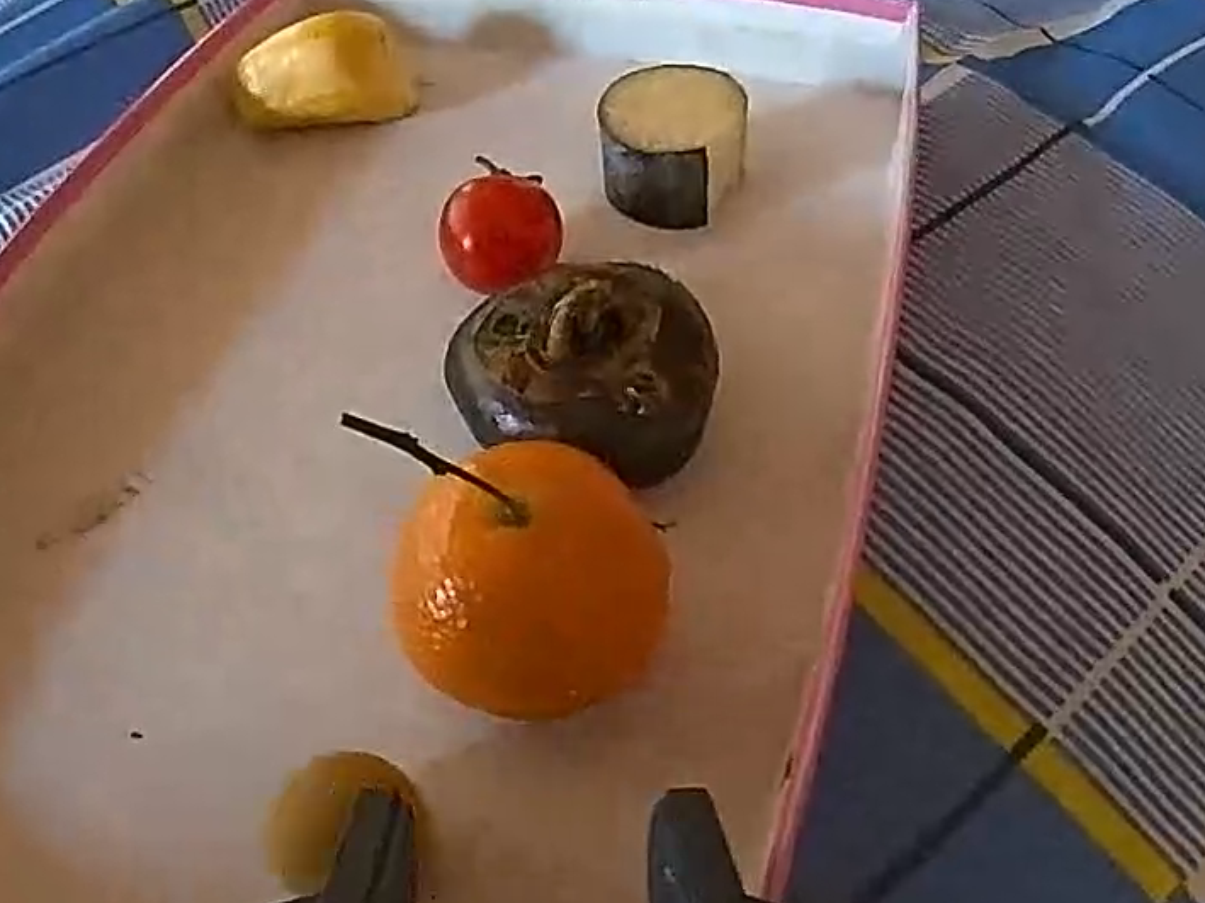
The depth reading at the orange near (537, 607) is 5.6 inches.
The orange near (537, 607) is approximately 1.6 inches in width.
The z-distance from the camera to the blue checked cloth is 6.1 inches.
